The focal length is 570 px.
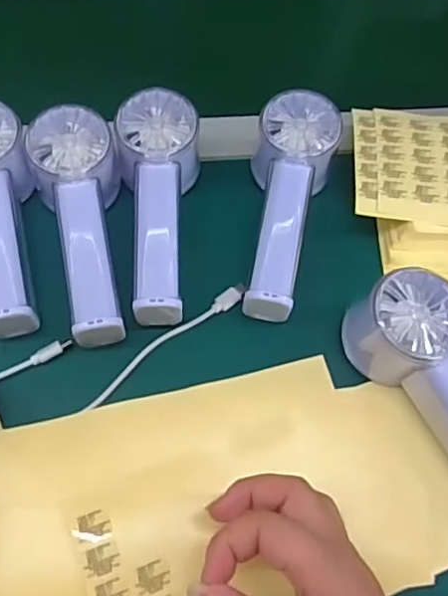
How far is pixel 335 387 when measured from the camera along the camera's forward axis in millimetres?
355

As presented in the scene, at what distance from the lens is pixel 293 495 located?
0.926ft

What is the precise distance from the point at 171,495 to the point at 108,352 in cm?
9.4

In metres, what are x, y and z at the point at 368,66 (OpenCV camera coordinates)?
(0.262, -0.421, 1.008)

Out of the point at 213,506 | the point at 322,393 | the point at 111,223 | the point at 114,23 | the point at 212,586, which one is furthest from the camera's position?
the point at 114,23

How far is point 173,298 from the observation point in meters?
0.337

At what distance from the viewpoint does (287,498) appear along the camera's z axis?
0.282m

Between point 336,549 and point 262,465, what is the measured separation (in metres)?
0.079

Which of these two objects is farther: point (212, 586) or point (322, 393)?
point (322, 393)

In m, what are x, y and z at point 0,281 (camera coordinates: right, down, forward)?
(-0.132, -0.010, 0.333)

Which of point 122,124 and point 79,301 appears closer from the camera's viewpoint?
point 79,301

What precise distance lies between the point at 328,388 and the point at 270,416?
0.132 feet

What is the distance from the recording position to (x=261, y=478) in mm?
289

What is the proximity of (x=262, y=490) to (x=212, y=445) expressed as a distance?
5.5 centimetres

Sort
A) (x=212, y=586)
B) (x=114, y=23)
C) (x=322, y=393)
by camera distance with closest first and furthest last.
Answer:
(x=212, y=586), (x=322, y=393), (x=114, y=23)

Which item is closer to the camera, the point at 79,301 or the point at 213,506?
the point at 213,506

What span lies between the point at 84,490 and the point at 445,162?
318 mm

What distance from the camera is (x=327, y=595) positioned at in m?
0.243

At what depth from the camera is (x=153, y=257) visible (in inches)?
13.68

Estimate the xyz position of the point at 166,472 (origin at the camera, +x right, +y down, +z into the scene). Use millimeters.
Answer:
(-32, 97, 325)

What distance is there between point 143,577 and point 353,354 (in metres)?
0.174

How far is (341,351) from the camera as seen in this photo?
1.186 ft

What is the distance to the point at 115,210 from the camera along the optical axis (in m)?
0.404
